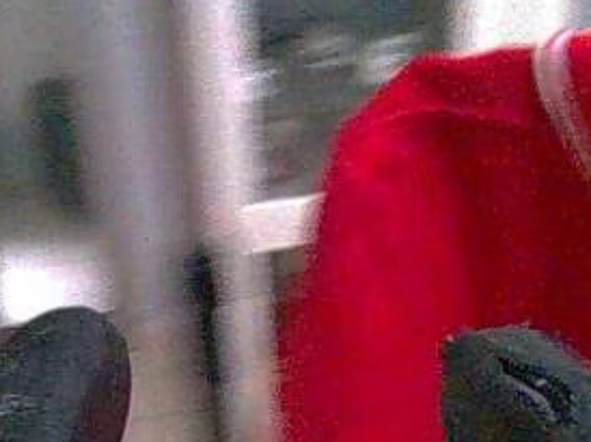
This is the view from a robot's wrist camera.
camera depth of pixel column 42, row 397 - 3.0 in
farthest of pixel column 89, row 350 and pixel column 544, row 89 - pixel column 544, row 89
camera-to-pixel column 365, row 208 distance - 13.0 in
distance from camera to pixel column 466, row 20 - 36.9 in
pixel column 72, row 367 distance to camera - 3.2 in
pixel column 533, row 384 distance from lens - 3.2 in
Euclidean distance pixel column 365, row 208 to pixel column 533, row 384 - 9.8 in
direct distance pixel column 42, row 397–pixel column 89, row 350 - 0.4 in
